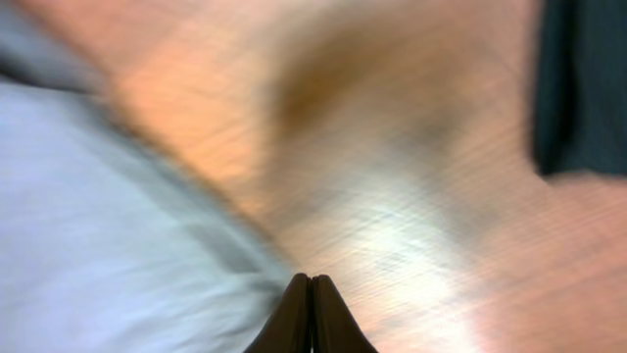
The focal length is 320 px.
What distance separates the spot at pixel <535, 161> from the camera? Roughly is fine. 0.12 meters
Find how much deeper the spot at pixel <254, 293> is than the spot at pixel <402, 20> in this image. Roughly is fine. 0.06 meters
From where this photo was taken, how far away is the spot at pixel <224, 79>? Roughly is fine. 0.12 meters
Check which of the spot at pixel <465, 178> and the spot at pixel <315, 287> is farther from the camera. the spot at pixel <465, 178>
Give me the depth of the spot at pixel <505, 49>. Roughly is fine. 0.11 meters
